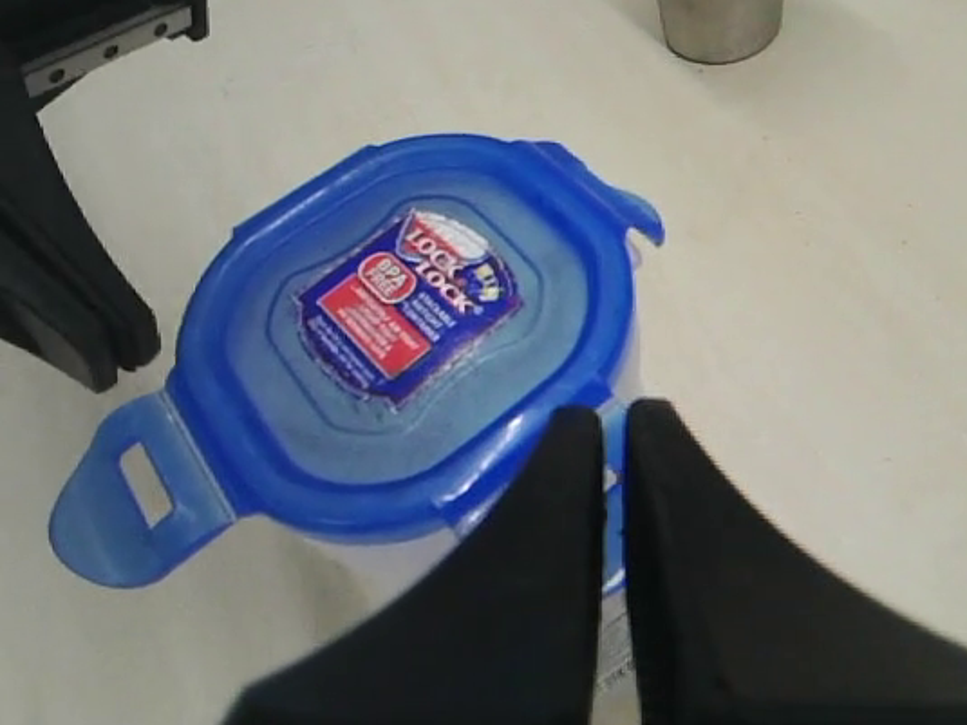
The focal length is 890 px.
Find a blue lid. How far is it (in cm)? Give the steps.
Position in the image: (387, 333)
Edges: (103, 583), (590, 173)
Apparent size = sqrt((590 - 103)^2 + (583 - 173)^2) = 637 px
Physical size ≈ 11.9 cm
Depth = focal length * physical size / apparent size = 890 * 11.9 / 637 = 16.6 cm
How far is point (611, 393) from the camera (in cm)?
15.1
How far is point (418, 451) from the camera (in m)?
0.148
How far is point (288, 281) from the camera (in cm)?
17.6
